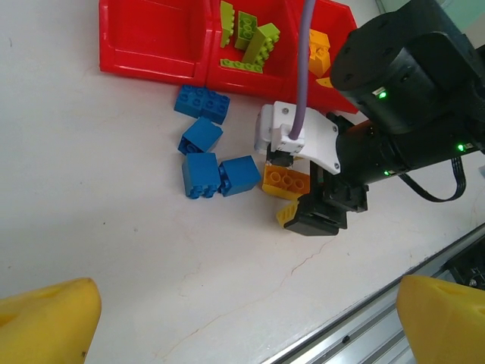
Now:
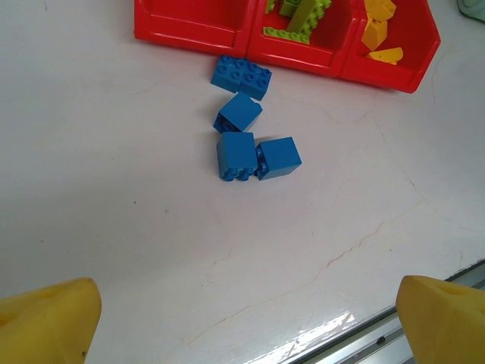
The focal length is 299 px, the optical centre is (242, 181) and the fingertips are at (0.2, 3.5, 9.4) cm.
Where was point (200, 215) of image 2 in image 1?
[169, 232]
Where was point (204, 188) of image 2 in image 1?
[171, 207]
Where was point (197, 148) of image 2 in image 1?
[163, 170]
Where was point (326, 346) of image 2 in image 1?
[297, 348]
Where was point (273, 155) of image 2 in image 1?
[235, 172]
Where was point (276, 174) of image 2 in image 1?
[238, 189]
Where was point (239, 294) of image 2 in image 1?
[209, 305]
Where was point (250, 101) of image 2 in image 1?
[211, 124]
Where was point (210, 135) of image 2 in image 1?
[175, 157]
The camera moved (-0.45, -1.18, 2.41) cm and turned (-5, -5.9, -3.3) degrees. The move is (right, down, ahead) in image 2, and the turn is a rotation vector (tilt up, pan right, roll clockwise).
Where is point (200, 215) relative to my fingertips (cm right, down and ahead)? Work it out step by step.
Same point in image 1: (169, 232)
Lens distortion: small
With the camera's turn undone = (169, 232) rotated by (5, 5.9, 3.3) degrees = (200, 201)
Disparity in y = 201 - 215 = -14 px
Pixels from centre = 201 - 181 = 20 px
Depth = (focal length * move down - pixels from centre * move ahead) / disparity = (299 * (-1.18) - 20 * 2.41) / (-14) = (-352.82 - 48.2) / (-14) = -401.02 / (-14) = 28.6 cm
Right of the camera = (x - centre x) * depth / focal length = (200 - 242) * 28.6 / 299 = -4.0 cm
Down from the camera = (y - centre y) * depth / focal length = (215 - 181) * 28.6 / 299 = 3.3 cm
Offset = (right, down, depth) - fingertips = (-4.0, 3.3, 28.6) - (0.2, 3.5, 9.4) = (-4.2, -0.2, 19.2) cm
Would the fingertips close on that exact spot? no
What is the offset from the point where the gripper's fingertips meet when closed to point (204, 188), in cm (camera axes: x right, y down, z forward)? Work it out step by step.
Same point in image 1: (171, 207)
Lens distortion: small
With the camera's turn undone = (171, 207) rotated by (5, 5.9, 3.3) degrees = (202, 177)
Disparity in y = 177 - 188 = -11 px
Pixels from centre = 177 - 181 = -4 px
Depth = (focal length * move down - pixels from centre * move ahead) / disparity = (299 * (-1.18) - (-4) * 2.41) / (-11) = (-352.82 - (-9.64)) / (-11) = -343.18 / (-11) = 31.2 cm
Right of the camera = (x - centre x) * depth / focal length = (204 - 242) * 31.2 / 299 = -4.0 cm
Down from the camera = (y - centre y) * depth / focal length = (188 - 181) * 31.2 / 299 = 0.7 cm
Offset = (right, down, depth) - fingertips = (-4.0, 0.7, 31.2) - (0.2, 3.5, 9.4) = (-4.2, -2.8, 21.8) cm
Would the fingertips close on that exact spot? no
